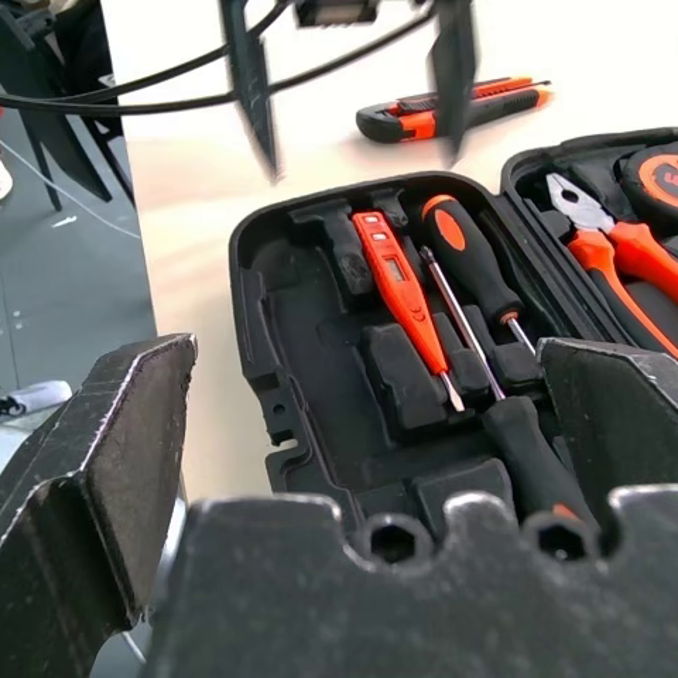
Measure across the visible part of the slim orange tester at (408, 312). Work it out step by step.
Physical span ≈ 1.5 cm
Opposite edges: (396, 319), (426, 304)
Apparent span = sqrt((426 - 396)^2 + (319 - 304)^2) = 34 px
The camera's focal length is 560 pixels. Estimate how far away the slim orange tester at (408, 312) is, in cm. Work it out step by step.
Depth = focal length * physical span / apparent span = 560 * 1.5 / 34 = 24.7 cm
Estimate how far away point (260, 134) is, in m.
0.24
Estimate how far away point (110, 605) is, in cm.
6.5
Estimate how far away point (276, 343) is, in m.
0.25
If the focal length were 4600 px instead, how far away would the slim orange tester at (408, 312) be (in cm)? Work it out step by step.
Depth = focal length * physical span / apparent span = 4600 * 1.5 / 34 = 202.9 cm
